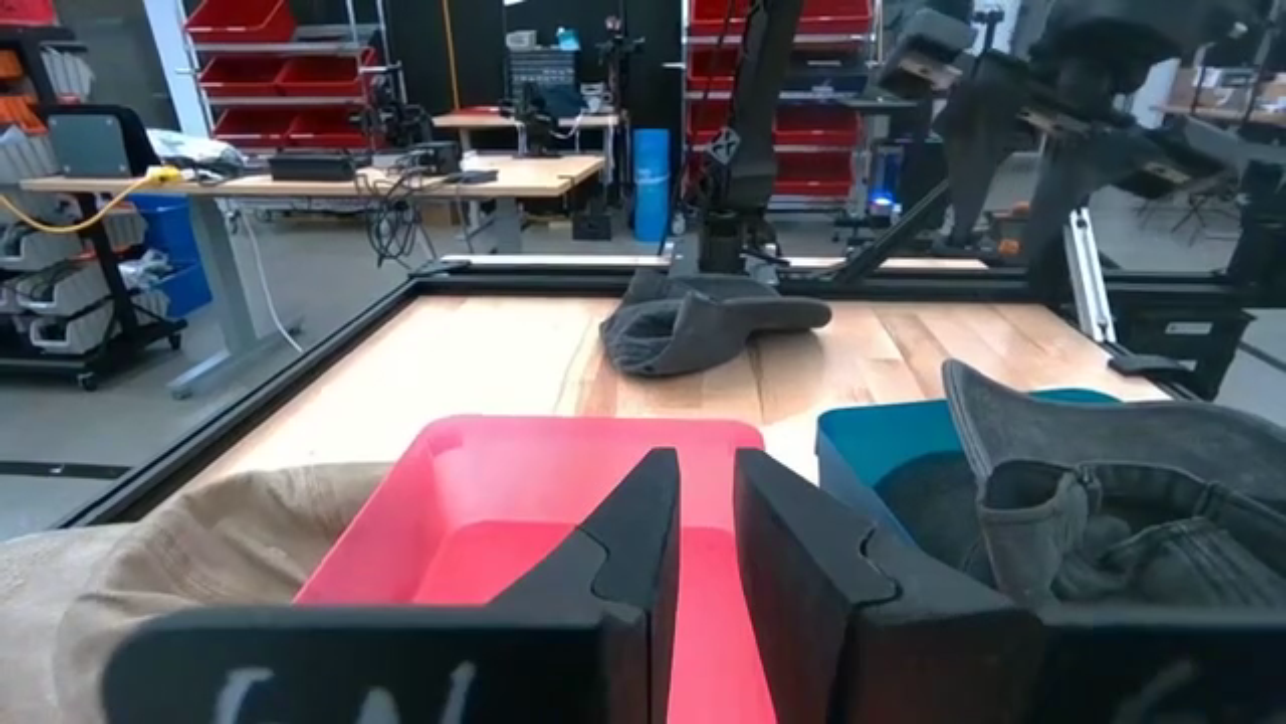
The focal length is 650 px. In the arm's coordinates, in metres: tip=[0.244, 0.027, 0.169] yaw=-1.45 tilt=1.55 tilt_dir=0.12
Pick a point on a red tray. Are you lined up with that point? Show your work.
Red tray: at (497, 481)
Going straight down, the gripper lands: below the image
Offset right in the image ≈ -0.099 m
Offset up in the image ≈ 0.232 m
Image right, in the arm's axes = (cos(yaw), sin(yaw)) = (cos(-1.45), sin(-1.45)) = (0.121, -0.993)
Image up, in the arm's axes = (-sin(yaw), cos(yaw)) = (0.993, 0.121)
Move = offset right × image right + offset up × image up = -0.099 × (0.121, -0.993) + 0.232 × (0.993, 0.121) = (0.218, 0.126) m
Goal = tip + move = (0.244, 0.027) + (0.218, 0.126) = (0.462, 0.153) m
Length of the move = √(0.218² + 0.126²) = 0.252 m
Lined up (within 0.02 m)? 0.252 ≥ 0.02, so no
